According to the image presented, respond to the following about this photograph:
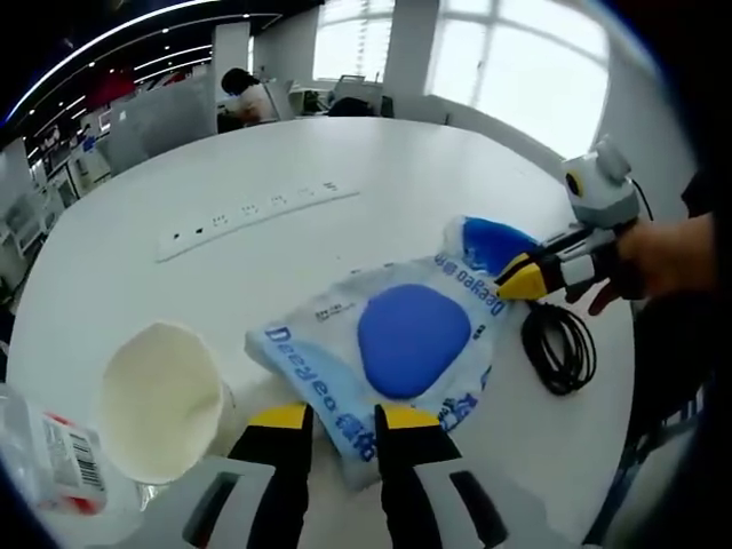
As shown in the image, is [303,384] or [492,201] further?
[492,201]

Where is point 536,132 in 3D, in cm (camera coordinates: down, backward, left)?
(-129.5, -127.9, -148.7)

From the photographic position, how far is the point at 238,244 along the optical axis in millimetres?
244

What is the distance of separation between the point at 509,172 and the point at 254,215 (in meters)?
0.678

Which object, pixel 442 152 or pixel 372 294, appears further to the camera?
pixel 442 152

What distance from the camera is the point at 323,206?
30.1cm

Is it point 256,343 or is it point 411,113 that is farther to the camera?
point 411,113

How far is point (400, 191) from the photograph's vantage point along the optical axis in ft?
1.139

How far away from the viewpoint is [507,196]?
1.360ft

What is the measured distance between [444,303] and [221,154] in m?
0.554

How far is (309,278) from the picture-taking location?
0.223 meters

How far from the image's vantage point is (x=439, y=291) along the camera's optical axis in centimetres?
21.4

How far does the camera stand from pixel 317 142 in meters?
0.480

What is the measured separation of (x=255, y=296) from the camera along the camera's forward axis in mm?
203

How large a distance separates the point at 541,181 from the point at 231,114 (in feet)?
7.370

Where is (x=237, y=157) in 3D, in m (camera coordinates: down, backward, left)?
(-0.277, -0.415, 0.256)

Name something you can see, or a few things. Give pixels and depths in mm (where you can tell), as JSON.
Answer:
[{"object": "white paper cup", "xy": [160, 400]}, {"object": "white power strip", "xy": [257, 212], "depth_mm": 285}, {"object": "coiled black cable", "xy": [558, 347]}, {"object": "blue oval lid", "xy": [389, 360], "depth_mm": 162}, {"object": "barcode label", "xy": [56, 463]}, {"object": "round white counter", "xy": [343, 160], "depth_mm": 410}]

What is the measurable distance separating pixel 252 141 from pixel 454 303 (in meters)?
0.594
